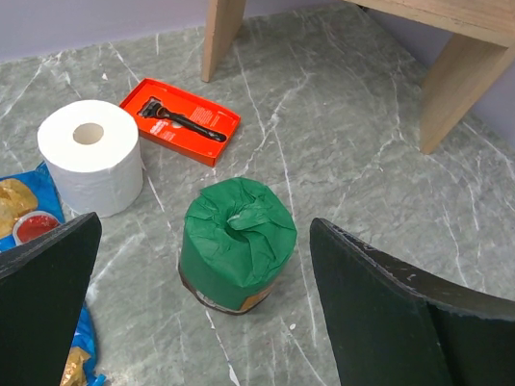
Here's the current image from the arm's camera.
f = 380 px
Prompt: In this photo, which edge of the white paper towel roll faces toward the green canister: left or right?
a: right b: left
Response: a: right

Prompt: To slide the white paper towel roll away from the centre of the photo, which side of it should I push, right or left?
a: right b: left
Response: a: right

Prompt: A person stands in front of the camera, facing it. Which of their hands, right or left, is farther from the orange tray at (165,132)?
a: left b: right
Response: a: left

